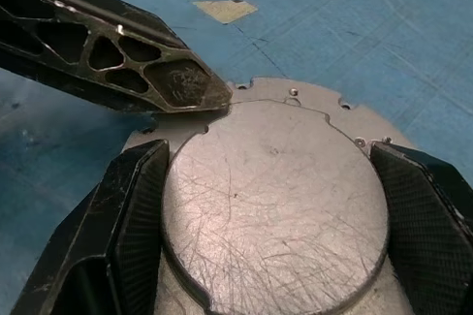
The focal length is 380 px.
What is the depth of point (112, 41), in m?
0.09
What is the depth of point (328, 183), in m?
0.10
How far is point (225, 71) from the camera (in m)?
0.19
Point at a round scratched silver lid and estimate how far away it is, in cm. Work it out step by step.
Position in the image: (276, 209)
Opposite edges: (206, 133), (343, 308)
Size in pixels = sqrt((343 - 206)^2 + (308 - 133)^2) = 222 px
Physical size: about 5.3 cm
Depth = focal length * physical size / size in pixels = 380 * 5.3 / 222 = 9.1 cm
